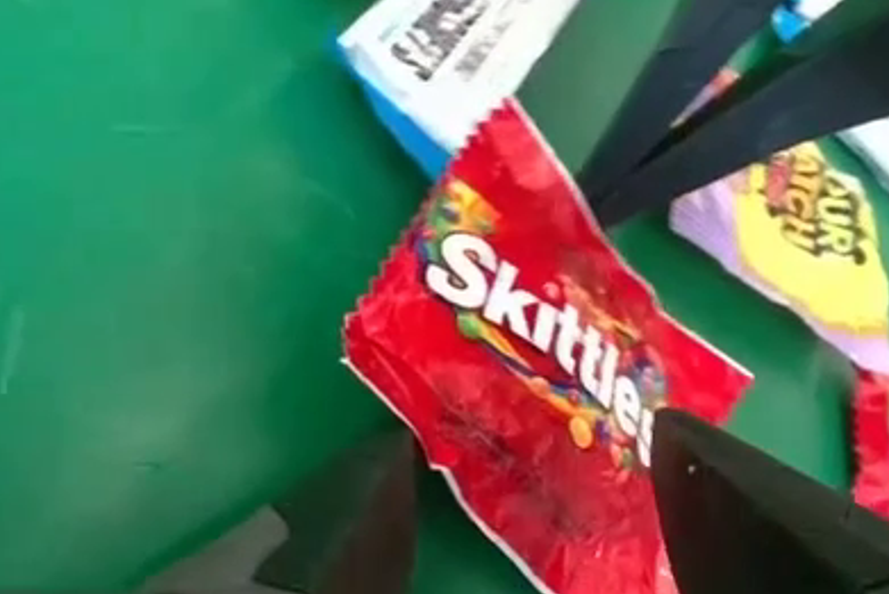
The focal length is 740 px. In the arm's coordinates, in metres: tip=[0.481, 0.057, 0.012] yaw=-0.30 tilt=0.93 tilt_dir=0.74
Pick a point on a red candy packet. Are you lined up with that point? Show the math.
Red candy packet: at (521, 349)
Spot straight below the gripper: (538, 449)
Error right in the picture: about -0.004 m
Error up in the picture: about 0.014 m
Picture right, in the arm's axes = (cos(yaw), sin(yaw)) = (cos(-0.30), sin(-0.30)) = (0.955, -0.296)
Picture up, in the arm's axes = (-sin(yaw), cos(yaw)) = (0.296, 0.955)
Move = error right * picture right + error up * picture up = -0.004 * (0.955, -0.296) + 0.014 * (0.296, 0.955) = (0.000, 0.015) m
Goal = tip + move = (0.481, 0.057) + (0.000, 0.015) = (0.481, 0.072) m
Distance to move = sqrt(0.000^2 + 0.015^2) = 0.015 m
Lined up (within 0.02 m)? 0.015 < 0.02, so yes
